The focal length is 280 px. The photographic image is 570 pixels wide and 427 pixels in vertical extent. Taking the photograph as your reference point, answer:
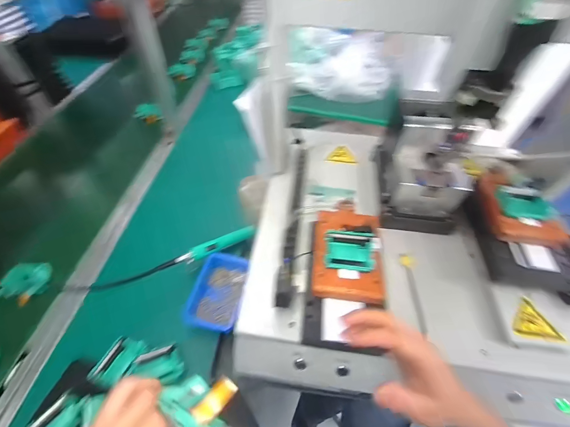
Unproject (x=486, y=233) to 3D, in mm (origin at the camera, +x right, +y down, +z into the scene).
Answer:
(355, 35, 488)

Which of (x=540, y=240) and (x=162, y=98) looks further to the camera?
(x=162, y=98)

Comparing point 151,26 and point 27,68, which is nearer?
point 151,26

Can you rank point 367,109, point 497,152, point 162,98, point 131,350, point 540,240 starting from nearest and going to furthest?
point 540,240 < point 131,350 < point 497,152 < point 162,98 < point 367,109

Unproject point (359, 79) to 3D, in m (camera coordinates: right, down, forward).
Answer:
(0.299, -0.540, 1.110)

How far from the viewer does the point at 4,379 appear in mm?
491

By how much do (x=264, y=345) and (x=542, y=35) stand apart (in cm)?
54.2

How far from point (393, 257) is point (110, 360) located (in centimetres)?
55.0

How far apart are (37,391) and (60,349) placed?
68 mm

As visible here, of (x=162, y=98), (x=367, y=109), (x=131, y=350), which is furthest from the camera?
(x=367, y=109)

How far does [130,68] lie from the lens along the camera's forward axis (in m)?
1.076

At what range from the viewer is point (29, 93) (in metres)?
0.900

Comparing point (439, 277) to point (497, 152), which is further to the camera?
point (497, 152)

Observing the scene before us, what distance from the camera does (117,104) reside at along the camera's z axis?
102.9 centimetres

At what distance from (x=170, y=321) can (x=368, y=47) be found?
3.717 ft

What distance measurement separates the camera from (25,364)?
0.506 m

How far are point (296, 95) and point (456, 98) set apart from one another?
0.821m

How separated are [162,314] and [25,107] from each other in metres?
0.894

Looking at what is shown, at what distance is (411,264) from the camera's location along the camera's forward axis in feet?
1.704

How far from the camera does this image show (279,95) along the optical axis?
51.4 centimetres

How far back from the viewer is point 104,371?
0.472 m

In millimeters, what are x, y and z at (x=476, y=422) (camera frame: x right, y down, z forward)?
(203, 221, 292)

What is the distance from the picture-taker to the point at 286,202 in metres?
0.569
